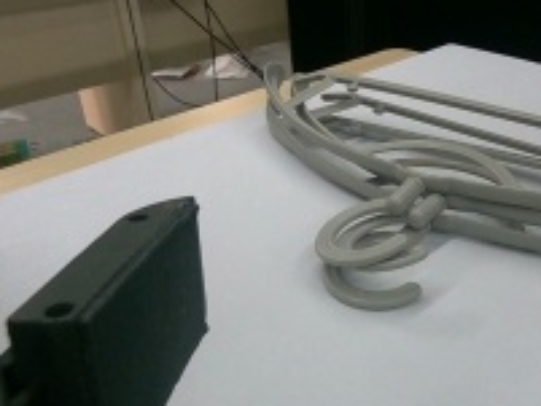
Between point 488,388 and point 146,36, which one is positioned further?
point 146,36

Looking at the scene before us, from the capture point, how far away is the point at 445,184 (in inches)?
13.81

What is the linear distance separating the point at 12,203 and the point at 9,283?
0.344ft

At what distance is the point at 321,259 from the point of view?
354 millimetres

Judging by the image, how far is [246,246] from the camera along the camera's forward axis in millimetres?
375

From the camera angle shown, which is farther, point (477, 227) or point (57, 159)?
point (57, 159)

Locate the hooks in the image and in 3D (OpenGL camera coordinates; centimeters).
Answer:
(378, 251), at (5.9, -2.7, -31.7)

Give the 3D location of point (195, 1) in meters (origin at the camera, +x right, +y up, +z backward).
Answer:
(-0.211, 0.587, -1.742)

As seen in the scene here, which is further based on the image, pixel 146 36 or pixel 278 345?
pixel 146 36

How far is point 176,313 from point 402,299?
233mm

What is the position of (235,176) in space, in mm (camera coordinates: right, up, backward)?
(-25, 21, -457)

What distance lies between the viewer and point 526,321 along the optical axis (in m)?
0.286

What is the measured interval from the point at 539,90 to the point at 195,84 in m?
2.031

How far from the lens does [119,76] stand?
5.792 feet

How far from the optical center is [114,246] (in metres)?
0.087

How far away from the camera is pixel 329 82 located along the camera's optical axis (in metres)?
0.514

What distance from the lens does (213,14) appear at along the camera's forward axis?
1.786 metres
